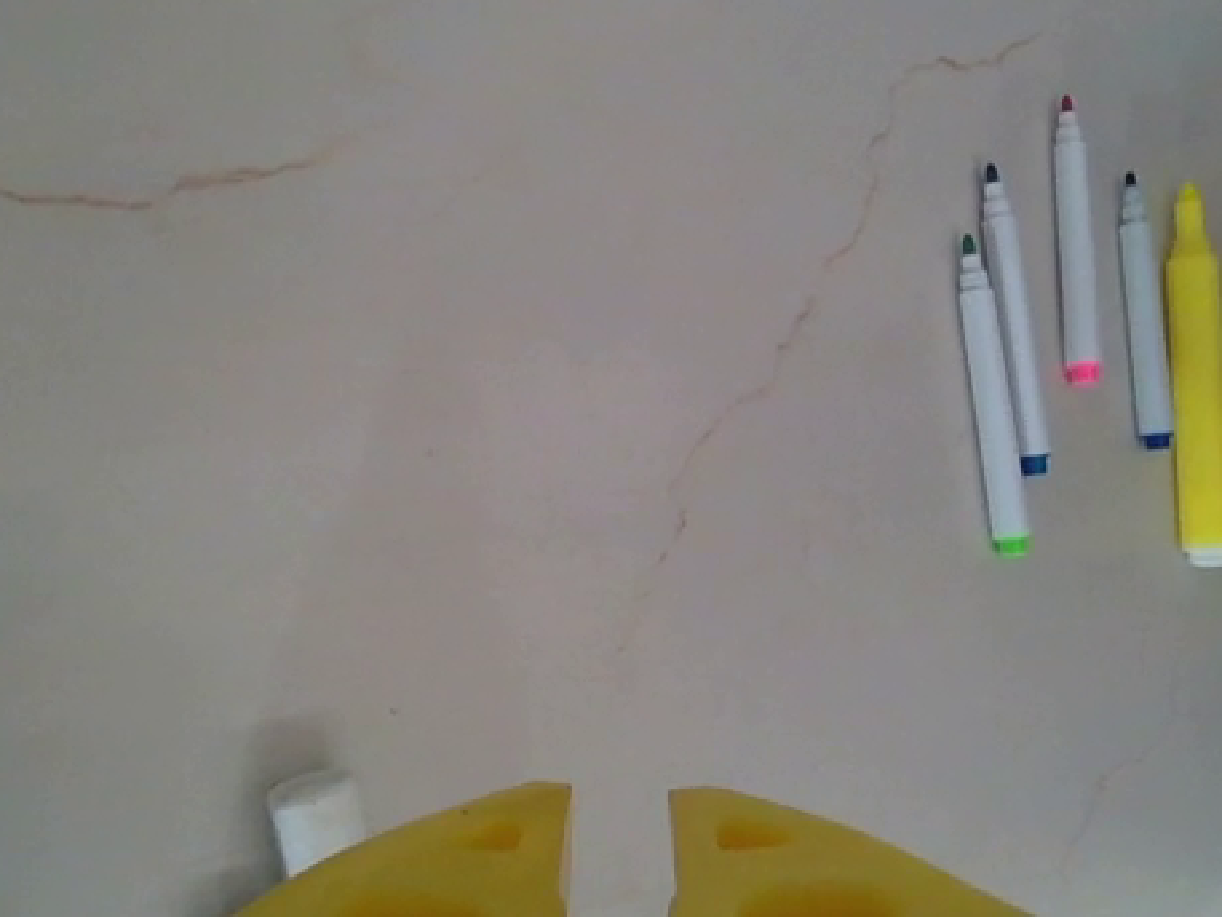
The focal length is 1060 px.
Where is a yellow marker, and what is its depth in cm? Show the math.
Position in the image: (1204, 380)
Opposite edges: (1189, 185), (1209, 564)
Size in the image = sqrt((1209 - 1189)^2 + (564 - 185)^2) = 380 px
Actual size ≈ 12.3 cm
Depth = focal length * actual size / size in the image = 1060 * 12.3 / 380 = 34.3 cm
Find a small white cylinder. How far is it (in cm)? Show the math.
Position in the image: (314, 819)
Opposite edges: (275, 830), (363, 808)
Size in the image = sqrt((363 - 275)^2 + (830 - 808)^2) = 91 px
Actual size ≈ 1.5 cm
Depth = focal length * actual size / size in the image = 1060 * 1.5 / 91 = 17.5 cm
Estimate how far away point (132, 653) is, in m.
0.18
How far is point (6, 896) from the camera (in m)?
0.16
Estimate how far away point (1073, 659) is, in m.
0.30
